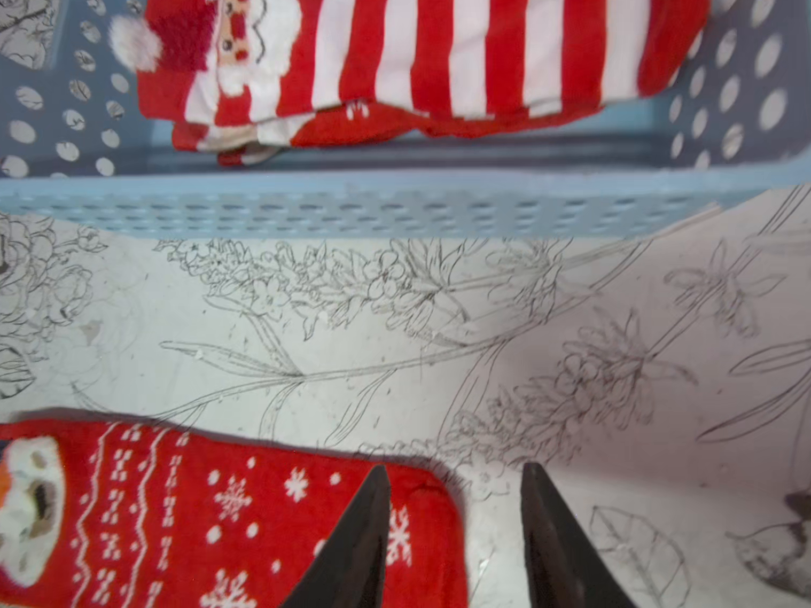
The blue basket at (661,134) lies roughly 157mm from the fingertips.
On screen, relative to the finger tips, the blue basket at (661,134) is higher.
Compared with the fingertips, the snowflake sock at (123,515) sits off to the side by 155mm to the left.
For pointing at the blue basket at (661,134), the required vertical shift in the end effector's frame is up.
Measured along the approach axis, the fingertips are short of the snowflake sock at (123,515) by 41mm.
